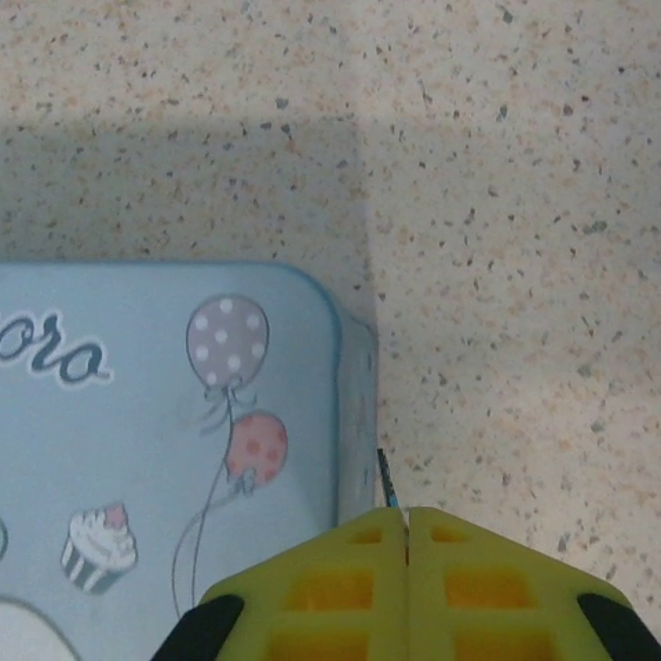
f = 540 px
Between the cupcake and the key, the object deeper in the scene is the key.
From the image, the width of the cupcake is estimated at 14 mm.
